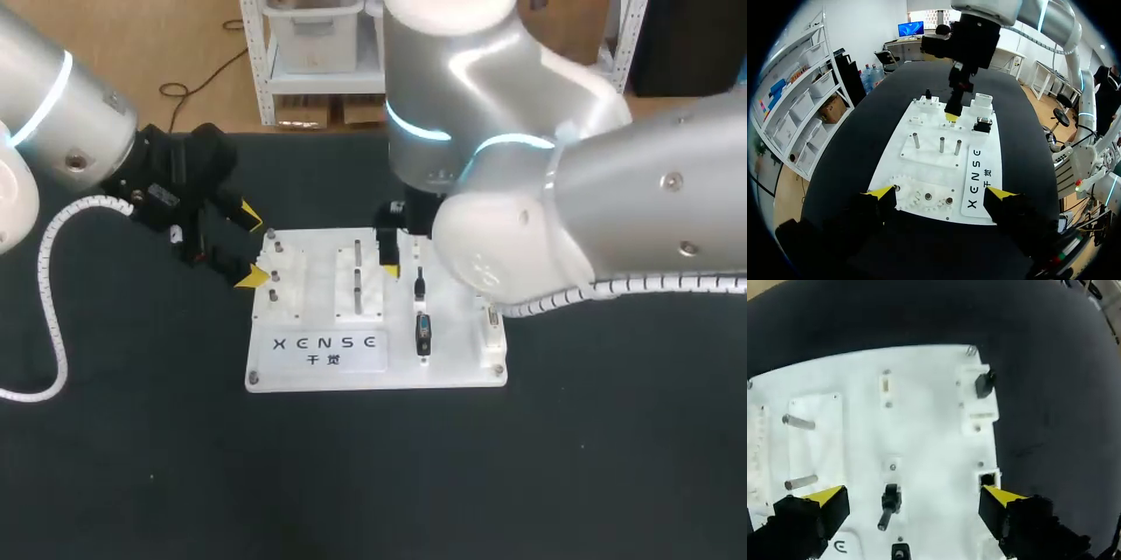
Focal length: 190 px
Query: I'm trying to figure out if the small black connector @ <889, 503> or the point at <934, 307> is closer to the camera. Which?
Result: The small black connector @ <889, 503>.
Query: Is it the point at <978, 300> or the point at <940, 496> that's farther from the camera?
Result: The point at <978, 300>.
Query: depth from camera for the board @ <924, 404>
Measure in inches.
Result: 6.5in.
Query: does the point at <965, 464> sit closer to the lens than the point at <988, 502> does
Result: No.
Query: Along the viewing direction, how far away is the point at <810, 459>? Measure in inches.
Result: 5.6in.
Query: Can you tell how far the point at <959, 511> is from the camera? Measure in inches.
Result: 6.0in.
